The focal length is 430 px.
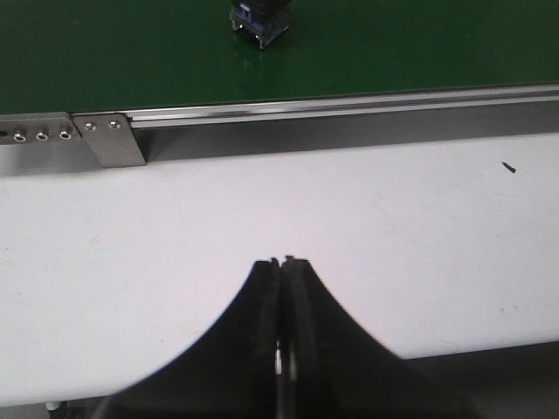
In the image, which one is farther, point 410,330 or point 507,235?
point 507,235

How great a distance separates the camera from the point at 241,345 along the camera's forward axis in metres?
0.074

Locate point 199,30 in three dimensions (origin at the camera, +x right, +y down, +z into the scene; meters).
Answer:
(-0.060, -0.118, 0.319)

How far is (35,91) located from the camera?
28.6 cm

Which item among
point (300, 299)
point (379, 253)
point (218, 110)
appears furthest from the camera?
point (379, 253)

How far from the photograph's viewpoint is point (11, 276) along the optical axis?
0.301 meters

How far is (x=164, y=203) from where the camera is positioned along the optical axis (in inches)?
13.03

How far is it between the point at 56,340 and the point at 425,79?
0.309 meters

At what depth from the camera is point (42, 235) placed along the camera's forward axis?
0.314 metres

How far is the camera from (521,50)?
1.063ft

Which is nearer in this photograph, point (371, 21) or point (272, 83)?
point (272, 83)

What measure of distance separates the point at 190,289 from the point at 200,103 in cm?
13.0

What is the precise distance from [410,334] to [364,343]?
24.6cm

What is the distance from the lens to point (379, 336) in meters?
0.296

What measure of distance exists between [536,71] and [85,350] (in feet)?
1.215

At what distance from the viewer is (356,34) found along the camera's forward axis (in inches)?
12.76

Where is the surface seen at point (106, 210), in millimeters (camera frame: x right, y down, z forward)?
(-132, 16, 326)

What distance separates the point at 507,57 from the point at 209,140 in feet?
0.782

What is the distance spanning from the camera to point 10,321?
0.288 m

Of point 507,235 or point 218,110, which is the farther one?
point 507,235

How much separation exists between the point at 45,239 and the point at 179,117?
5.26 inches

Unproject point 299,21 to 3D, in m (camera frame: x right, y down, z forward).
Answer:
(0.014, -0.128, 0.327)

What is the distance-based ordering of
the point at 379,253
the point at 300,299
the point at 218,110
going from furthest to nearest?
the point at 379,253
the point at 218,110
the point at 300,299
